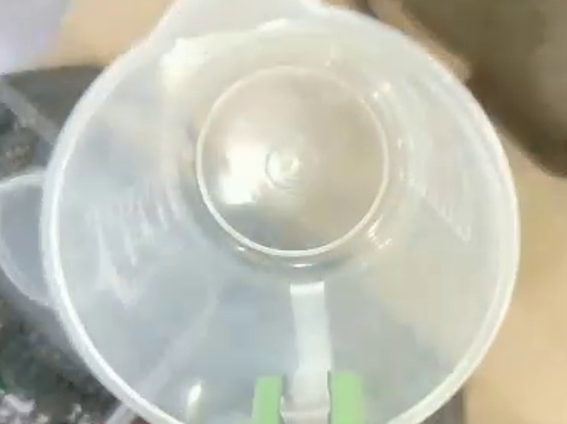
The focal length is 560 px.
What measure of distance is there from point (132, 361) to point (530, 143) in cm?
30.6

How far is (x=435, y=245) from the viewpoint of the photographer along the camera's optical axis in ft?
0.481

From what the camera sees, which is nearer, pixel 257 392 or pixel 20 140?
pixel 257 392

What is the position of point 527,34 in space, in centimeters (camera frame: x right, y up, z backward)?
(16.1, 11.9, -33.3)

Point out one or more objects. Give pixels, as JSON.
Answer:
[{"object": "clear beaker", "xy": [278, 205]}]

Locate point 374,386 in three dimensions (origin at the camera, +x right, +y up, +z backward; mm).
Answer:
(22, -41, -127)

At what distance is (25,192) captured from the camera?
14.30 inches

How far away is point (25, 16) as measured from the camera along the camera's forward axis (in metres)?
1.453

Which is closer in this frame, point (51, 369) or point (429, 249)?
point (429, 249)

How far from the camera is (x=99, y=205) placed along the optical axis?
125mm

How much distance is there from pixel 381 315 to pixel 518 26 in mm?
269

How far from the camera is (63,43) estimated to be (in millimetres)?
433

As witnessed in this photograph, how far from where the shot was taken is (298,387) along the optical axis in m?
0.137

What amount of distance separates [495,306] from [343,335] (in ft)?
0.200

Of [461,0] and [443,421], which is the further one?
[443,421]

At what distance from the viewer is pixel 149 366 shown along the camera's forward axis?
125 millimetres

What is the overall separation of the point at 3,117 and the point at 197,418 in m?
0.352

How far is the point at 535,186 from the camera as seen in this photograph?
0.372m
